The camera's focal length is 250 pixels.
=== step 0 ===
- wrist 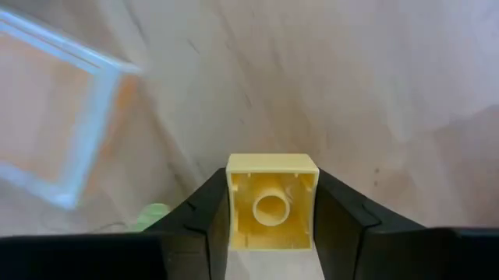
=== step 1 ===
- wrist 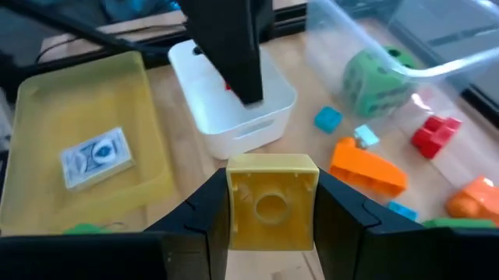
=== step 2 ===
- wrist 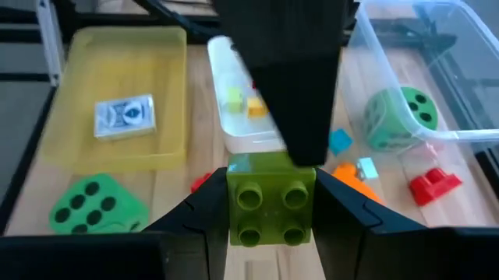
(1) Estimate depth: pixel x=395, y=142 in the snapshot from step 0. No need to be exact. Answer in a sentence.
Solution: It's about 11 centimeters away.
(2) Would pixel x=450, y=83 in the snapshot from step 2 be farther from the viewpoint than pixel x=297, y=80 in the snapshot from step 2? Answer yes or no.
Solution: Yes.
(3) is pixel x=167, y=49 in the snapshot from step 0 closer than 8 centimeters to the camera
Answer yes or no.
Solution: No.
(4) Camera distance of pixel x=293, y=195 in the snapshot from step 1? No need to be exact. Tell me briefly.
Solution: Approximately 9 centimeters.
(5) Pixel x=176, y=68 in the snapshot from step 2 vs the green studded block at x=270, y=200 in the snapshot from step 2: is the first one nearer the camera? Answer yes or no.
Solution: No.
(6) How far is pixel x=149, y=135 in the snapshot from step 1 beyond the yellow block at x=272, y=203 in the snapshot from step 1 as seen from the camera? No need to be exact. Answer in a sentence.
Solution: That's about 32 centimeters.
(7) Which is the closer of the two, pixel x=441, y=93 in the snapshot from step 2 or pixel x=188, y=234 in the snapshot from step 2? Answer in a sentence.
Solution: Pixel x=188, y=234 in the snapshot from step 2 is nearer.
